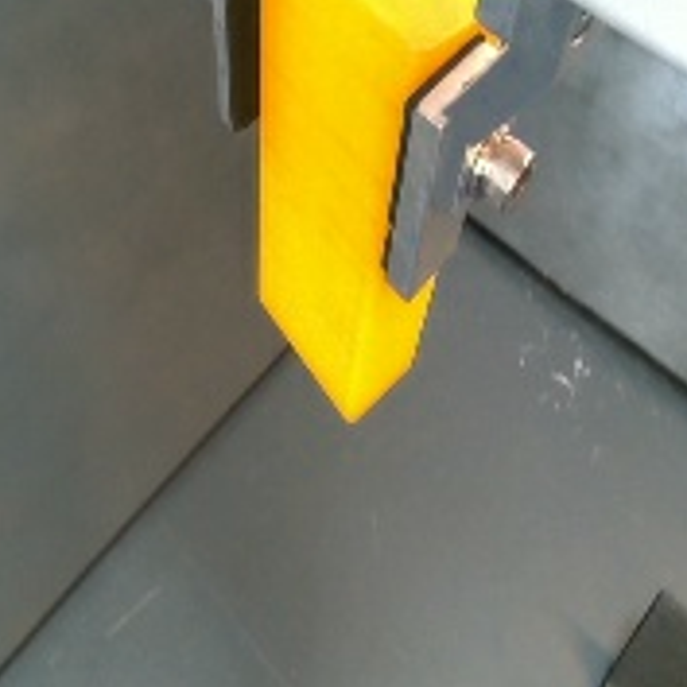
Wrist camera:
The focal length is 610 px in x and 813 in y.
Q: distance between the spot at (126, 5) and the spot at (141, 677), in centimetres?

24.4cm

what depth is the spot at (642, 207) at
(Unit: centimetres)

38.1cm

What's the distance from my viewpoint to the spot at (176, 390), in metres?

0.316m

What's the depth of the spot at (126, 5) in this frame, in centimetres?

29.0cm

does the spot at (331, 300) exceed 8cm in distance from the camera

yes

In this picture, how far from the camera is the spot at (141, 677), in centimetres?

28.0cm

